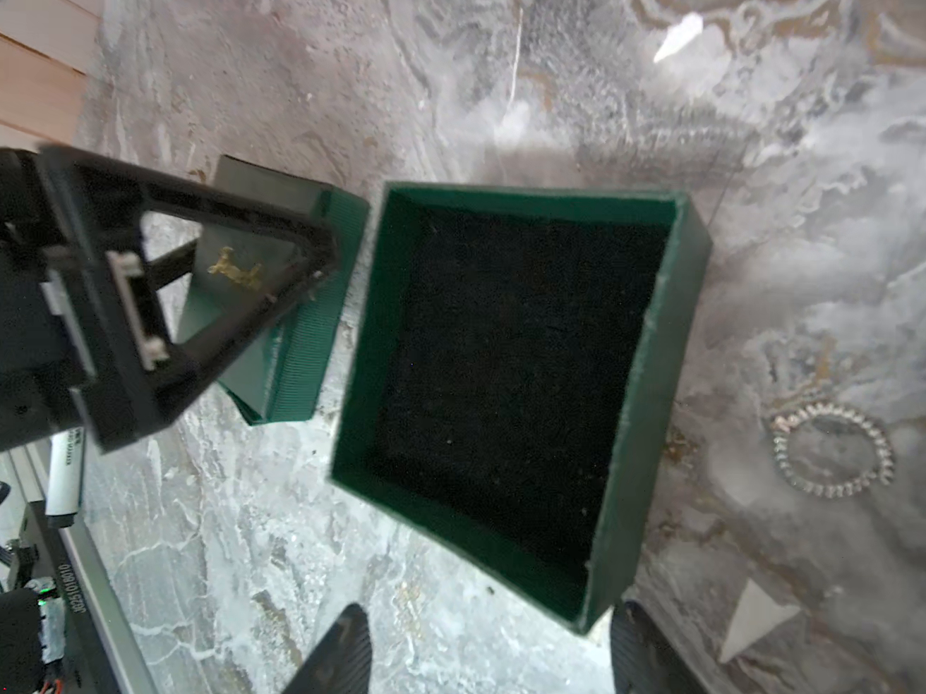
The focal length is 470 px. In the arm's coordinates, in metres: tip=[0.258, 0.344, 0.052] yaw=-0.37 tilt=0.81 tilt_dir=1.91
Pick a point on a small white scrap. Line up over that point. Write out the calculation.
Small white scrap: pixel (685, 29)
Going straight down, the gripper lands at: (578, 580)
Gap right in the image ≈ 0.033 m
Gap up in the image ≈ 0.133 m
Image right, in the arm's axes = (cos(yaw), sin(yaw)) = (cos(-0.37), sin(-0.37)) = (0.932, -0.362)
Image up, in the arm's axes = (-sin(yaw), cos(yaw)) = (0.362, 0.932)
Move = gap right × image right + gap up × image up = 0.033 × (0.932, -0.362) + 0.133 × (0.362, 0.932) = (0.079, 0.112) m
Goal = tip + move = (0.258, 0.344) + (0.079, 0.112) = (0.337, 0.456) m
Distance to move = √(0.079² + 0.112²) = 0.137 m
Lined up before moving (within 0.02 m)? 0.137 ≥ 0.02, so no
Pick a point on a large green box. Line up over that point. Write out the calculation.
Large green box: pixel (530, 309)
Going straight down, the gripper lands at: (578, 580)
Gap right in the image ≈ -0.008 m
Gap up in the image ≈ 0.069 m
Image right, in the arm's axes = (cos(yaw), sin(yaw)) = (cos(-0.37), sin(-0.37)) = (0.932, -0.362)
Image up, in the arm's axes = (-sin(yaw), cos(yaw)) = (0.362, 0.932)
Move = gap right × image right + gap up × image up = -0.008 × (0.932, -0.362) + 0.069 × (0.362, 0.932) = (0.018, 0.067) m
Goal = tip + move = (0.258, 0.344) + (0.018, 0.067) = (0.276, 0.411) m
Distance to move = √(0.018² + 0.067²) = 0.069 m
Lined up before moving (within 0.02 m)? 0.069 ≥ 0.02, so no
